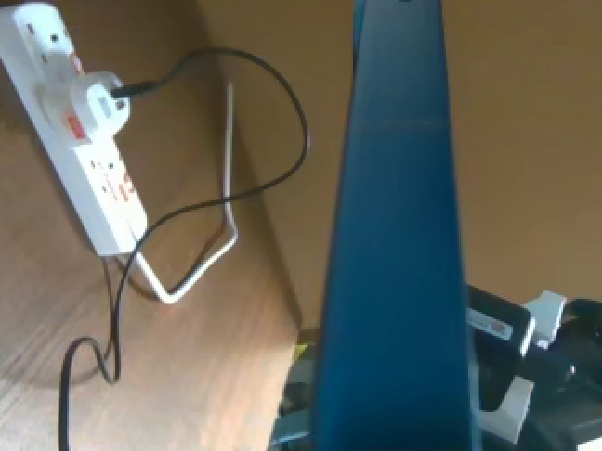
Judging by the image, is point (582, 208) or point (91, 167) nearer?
point (91, 167)

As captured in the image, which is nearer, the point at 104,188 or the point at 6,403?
the point at 6,403

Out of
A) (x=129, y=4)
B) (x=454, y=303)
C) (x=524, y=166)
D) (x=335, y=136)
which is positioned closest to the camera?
(x=454, y=303)

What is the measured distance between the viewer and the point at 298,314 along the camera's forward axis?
106.4cm

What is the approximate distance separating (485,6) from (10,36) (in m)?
0.544

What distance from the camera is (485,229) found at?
35.99 inches

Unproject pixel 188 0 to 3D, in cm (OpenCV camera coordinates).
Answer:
(-14.1, -29.2, 82.9)

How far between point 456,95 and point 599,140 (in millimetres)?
215

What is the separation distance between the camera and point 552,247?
0.903m

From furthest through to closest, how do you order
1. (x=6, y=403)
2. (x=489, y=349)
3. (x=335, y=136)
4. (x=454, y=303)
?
(x=335, y=136) > (x=6, y=403) > (x=489, y=349) > (x=454, y=303)

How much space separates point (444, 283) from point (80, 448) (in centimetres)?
49.3

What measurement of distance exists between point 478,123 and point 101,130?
20.89 inches

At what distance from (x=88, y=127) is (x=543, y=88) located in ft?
1.913

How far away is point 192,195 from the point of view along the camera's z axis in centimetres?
75.1

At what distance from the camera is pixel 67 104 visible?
1.587 feet

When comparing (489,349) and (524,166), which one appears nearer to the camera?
(489,349)

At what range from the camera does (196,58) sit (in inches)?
32.45

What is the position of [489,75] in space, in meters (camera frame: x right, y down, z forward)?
(0.257, -0.206, 0.797)

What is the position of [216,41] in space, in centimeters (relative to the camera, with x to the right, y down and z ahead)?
(-11.3, -25.6, 88.0)

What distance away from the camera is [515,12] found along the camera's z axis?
0.750m

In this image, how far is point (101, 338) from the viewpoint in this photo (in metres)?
0.547

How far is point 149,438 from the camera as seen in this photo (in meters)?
0.591

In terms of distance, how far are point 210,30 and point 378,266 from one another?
33.46 inches
